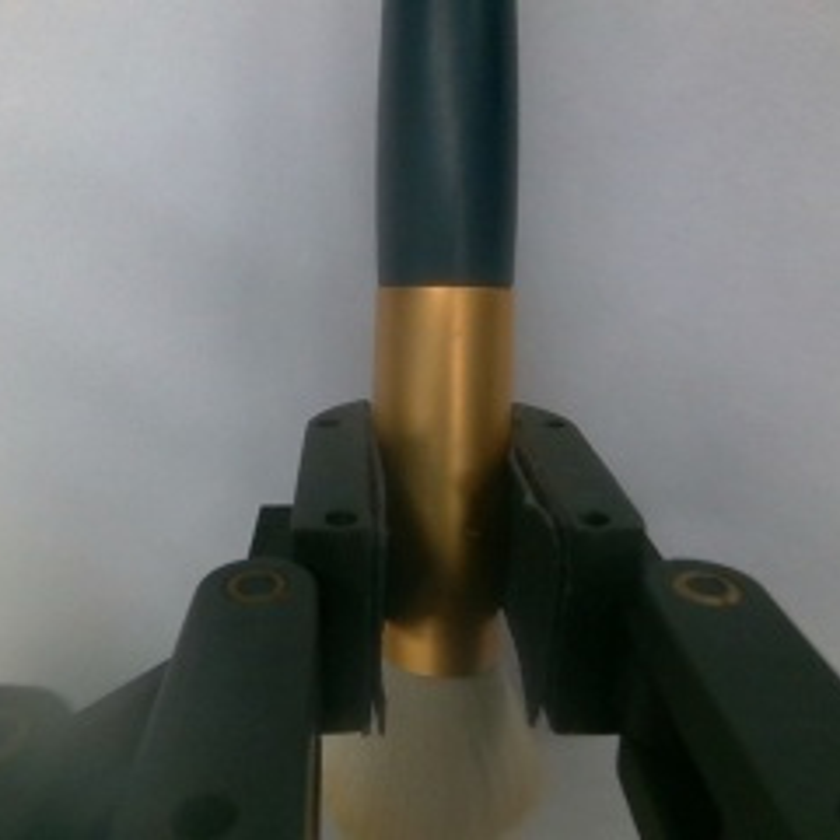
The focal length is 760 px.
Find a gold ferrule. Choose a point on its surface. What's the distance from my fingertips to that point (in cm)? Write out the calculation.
Where the fingertips would meet: at (426, 463), depth ≈ 11.2 cm
Gold ferrule: at (442, 365), depth ≈ 7.7 cm
Ahead = object depth - fingertip depth = 7.7 - 11.2 = -3.5 cm
Right of the fingertips ≈ -0.1 cm
Down from the fingertips ≈ -1.2 cm
Distance = √(ahead² + right² + down²) = √((-3.5)² + (-0.1)² + (-1.2)²) = 3.7 cm
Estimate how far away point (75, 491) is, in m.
0.122
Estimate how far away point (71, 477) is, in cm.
12.2
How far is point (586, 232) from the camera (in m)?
0.110
